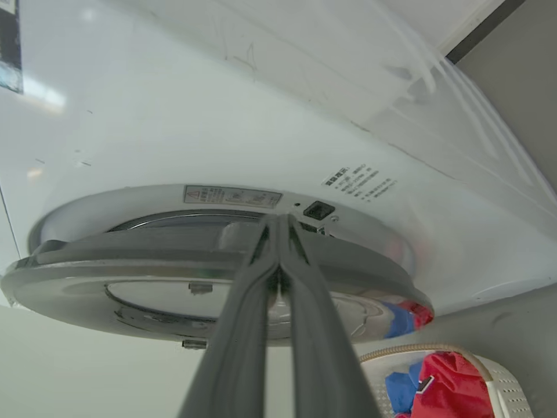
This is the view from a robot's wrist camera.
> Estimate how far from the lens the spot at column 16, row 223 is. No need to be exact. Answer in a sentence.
The spot at column 16, row 223 lies at roughly 27 cm from the camera.
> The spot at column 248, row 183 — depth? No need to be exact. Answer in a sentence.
The spot at column 248, row 183 lies at roughly 21 cm from the camera.
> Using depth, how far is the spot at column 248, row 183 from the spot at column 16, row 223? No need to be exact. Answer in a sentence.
Between the spot at column 248, row 183 and the spot at column 16, row 223, the distance is 24 cm.
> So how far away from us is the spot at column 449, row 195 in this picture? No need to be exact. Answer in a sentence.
Judging by eye, the spot at column 449, row 195 is 23 cm from the camera.
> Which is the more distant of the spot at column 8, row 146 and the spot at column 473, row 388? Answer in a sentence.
As for the spot at column 8, row 146 and the spot at column 473, row 388, the farther away is the spot at column 473, row 388.
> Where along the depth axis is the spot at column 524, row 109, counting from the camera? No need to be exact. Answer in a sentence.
From the lens, the spot at column 524, row 109 is about 59 cm away.
